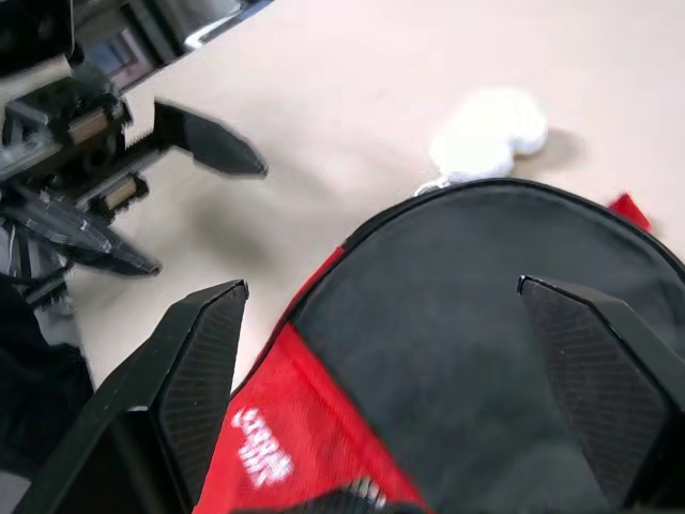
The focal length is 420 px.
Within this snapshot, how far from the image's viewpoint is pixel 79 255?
16.0 centimetres

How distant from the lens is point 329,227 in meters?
0.274

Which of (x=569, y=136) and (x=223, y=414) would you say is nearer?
(x=223, y=414)

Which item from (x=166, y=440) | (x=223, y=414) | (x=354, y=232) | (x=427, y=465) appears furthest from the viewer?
(x=354, y=232)

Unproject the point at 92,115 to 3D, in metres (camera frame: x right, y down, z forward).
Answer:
(-0.109, -0.063, 0.186)

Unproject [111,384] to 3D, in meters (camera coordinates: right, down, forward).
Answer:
(-0.034, 0.019, 0.063)

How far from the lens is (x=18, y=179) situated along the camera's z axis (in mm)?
169

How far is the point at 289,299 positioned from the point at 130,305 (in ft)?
0.401

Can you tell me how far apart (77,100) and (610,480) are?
8.74 inches

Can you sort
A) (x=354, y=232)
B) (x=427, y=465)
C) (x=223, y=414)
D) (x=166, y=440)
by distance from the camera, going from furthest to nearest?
(x=354, y=232), (x=427, y=465), (x=223, y=414), (x=166, y=440)

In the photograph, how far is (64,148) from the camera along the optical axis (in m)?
0.179

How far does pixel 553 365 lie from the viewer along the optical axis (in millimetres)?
89

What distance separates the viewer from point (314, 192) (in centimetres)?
30.0

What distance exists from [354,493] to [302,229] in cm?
15.9

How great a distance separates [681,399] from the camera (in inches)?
2.27

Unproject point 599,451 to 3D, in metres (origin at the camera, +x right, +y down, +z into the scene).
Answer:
(0.046, 0.034, 0.073)

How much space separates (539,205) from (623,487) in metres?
0.178

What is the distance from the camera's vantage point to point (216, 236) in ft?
0.987

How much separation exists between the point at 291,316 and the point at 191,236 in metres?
0.120

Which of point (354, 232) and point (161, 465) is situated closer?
point (161, 465)

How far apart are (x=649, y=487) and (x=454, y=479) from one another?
118mm

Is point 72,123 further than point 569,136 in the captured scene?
No

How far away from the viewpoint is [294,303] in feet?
0.777
